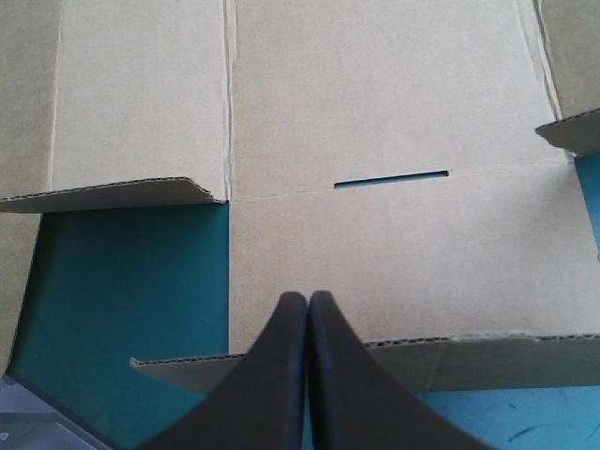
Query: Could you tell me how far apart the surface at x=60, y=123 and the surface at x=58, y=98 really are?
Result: 1.7 cm
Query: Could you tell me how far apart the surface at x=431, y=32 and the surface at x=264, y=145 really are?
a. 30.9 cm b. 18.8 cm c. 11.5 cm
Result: c.
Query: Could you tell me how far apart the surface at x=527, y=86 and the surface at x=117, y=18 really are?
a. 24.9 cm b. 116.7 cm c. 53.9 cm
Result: a.
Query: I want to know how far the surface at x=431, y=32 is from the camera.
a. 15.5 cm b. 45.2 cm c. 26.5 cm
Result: c.
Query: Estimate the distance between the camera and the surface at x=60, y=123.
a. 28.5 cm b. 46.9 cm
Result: a.
